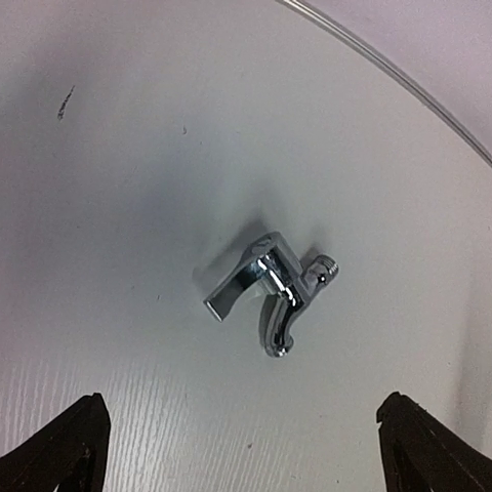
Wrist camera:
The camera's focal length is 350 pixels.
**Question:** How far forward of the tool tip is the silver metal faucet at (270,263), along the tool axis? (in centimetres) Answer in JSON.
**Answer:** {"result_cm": 12.1}

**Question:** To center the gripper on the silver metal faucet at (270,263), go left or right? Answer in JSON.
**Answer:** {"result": "right"}

